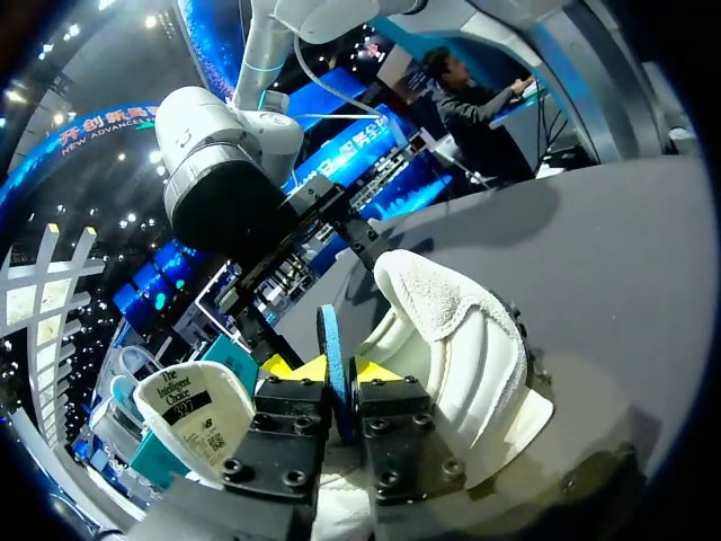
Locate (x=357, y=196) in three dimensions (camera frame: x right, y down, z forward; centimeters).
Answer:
(4.7, -78.0, 246.1)

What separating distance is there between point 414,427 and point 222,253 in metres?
0.16

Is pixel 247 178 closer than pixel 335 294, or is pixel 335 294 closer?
pixel 247 178

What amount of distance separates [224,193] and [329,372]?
111 millimetres

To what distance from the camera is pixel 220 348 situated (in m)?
0.50

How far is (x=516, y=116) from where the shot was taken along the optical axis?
2.145 feet

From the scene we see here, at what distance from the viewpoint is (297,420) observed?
0.214 ft

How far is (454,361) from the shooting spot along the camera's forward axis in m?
0.08

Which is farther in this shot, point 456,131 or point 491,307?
point 456,131

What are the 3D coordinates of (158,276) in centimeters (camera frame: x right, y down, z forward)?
(-378.5, 13.1, 349.1)

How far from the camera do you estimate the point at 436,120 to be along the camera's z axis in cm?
423.2

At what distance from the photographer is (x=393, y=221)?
2.291ft

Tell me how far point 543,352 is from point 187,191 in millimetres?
235

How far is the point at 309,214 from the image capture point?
0.538 feet

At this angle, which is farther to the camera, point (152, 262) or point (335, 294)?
point (152, 262)

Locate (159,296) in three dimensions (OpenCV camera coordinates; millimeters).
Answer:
(-3826, 534, 3541)

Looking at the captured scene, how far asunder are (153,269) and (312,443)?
5142 mm

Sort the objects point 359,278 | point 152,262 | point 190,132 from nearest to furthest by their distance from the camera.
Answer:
point 190,132
point 359,278
point 152,262

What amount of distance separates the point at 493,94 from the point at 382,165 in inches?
62.27

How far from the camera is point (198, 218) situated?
115mm

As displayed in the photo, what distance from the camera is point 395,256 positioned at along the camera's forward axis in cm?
10.2

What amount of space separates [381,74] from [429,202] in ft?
11.38

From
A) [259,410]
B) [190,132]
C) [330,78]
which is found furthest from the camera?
[330,78]
